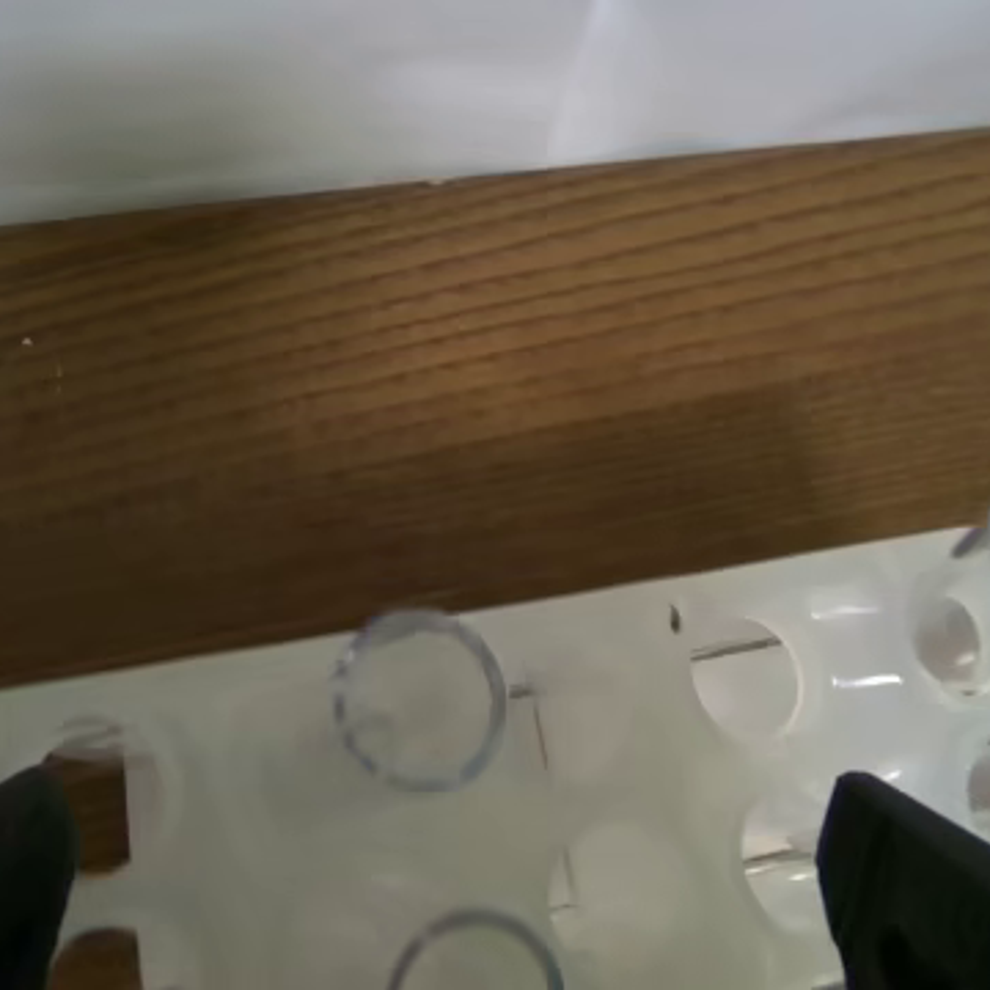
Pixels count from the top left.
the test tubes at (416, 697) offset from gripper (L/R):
0.5 cm left
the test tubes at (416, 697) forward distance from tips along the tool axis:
2.1 cm
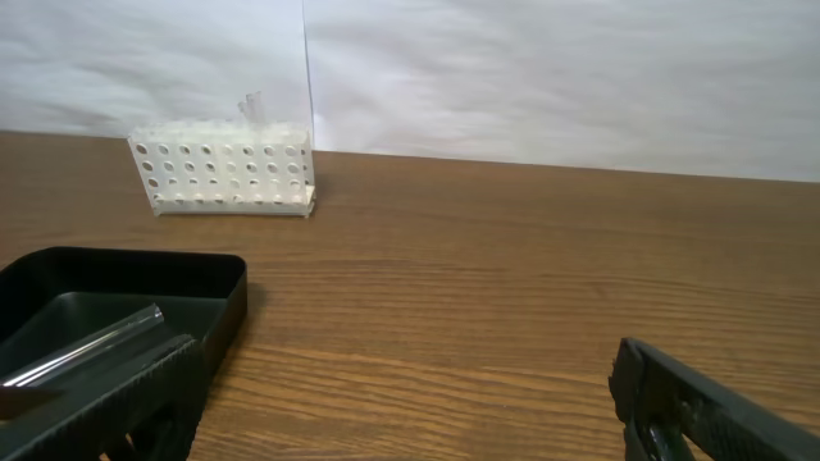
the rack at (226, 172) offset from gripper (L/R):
20.6 cm left
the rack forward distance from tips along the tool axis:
35.8 cm
